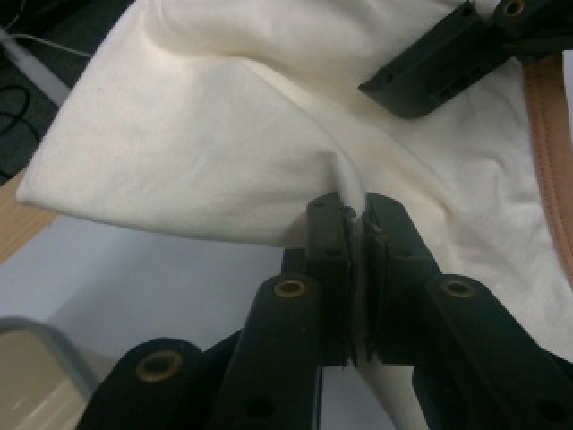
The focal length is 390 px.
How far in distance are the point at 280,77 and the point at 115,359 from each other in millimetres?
243

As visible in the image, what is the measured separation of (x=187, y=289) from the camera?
29.7 cm

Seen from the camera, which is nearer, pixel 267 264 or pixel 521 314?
pixel 521 314

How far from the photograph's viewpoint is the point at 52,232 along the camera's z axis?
0.34 m

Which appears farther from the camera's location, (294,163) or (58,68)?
(58,68)

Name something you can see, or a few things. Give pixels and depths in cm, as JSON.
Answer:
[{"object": "white cloth", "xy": [206, 135], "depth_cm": 11.0}]

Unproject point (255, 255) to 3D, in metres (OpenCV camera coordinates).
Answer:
(-0.023, 0.031, 0.299)

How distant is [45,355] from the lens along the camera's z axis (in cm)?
24.1

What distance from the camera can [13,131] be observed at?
4.356 ft

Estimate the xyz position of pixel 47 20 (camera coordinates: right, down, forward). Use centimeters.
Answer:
(-92.2, -75.4, 157.1)

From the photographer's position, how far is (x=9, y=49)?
139.3 cm

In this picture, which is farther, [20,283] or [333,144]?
[20,283]

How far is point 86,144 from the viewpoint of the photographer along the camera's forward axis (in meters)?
0.11

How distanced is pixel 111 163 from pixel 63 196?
0.01 metres

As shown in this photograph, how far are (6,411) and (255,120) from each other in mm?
258

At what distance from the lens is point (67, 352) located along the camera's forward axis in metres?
0.20

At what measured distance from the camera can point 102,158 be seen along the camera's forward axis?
108 mm
